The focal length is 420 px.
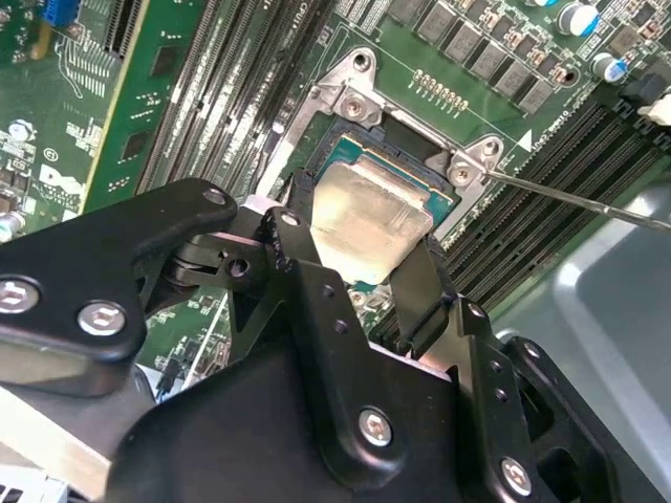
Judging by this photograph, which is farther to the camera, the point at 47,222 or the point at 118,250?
the point at 47,222

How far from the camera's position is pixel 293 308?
8.3cm

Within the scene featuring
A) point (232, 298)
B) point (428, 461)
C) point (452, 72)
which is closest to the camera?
point (428, 461)

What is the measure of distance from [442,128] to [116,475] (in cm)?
13.6

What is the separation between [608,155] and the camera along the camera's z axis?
0.15 meters

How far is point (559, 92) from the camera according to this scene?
0.14 m

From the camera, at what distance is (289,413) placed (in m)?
0.07

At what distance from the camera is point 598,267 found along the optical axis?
0.553ft

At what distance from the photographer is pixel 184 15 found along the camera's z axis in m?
0.12

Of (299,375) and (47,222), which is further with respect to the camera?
(47,222)

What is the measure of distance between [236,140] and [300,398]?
0.350ft

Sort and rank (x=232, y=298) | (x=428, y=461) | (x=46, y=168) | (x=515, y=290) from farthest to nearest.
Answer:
(x=515, y=290) > (x=46, y=168) > (x=232, y=298) > (x=428, y=461)

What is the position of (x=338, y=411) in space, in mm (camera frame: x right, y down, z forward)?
(1, 24, 61)

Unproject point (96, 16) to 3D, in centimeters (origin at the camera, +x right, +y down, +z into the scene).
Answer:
(-7.4, -7.3, 12.8)

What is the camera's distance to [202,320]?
0.668ft

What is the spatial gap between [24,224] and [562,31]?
0.21 meters

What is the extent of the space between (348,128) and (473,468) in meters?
0.11

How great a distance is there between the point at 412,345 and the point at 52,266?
9.8 centimetres

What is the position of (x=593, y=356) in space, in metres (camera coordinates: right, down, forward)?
(0.096, 0.039, 0.151)

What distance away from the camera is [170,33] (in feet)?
0.37

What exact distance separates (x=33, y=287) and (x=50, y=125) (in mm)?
118

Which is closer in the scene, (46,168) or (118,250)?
(118,250)

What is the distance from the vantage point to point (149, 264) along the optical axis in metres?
0.08
